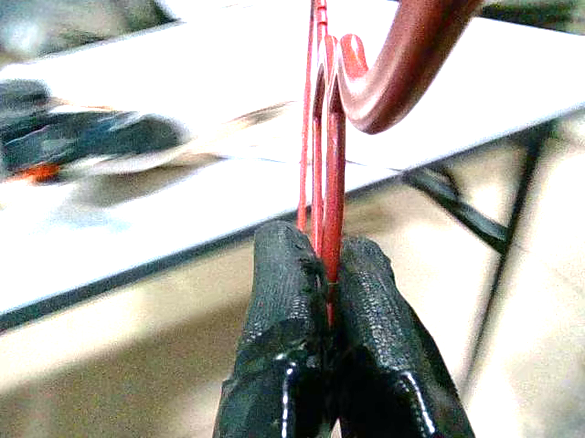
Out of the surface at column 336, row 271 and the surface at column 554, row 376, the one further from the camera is the surface at column 554, row 376.
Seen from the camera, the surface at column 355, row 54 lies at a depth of 6.8 centimeters.
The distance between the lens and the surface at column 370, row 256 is 7.6 centimeters.
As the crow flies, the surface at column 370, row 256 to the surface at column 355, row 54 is 4.0 centimeters.
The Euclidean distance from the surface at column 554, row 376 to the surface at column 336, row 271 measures 100.7 centimeters.
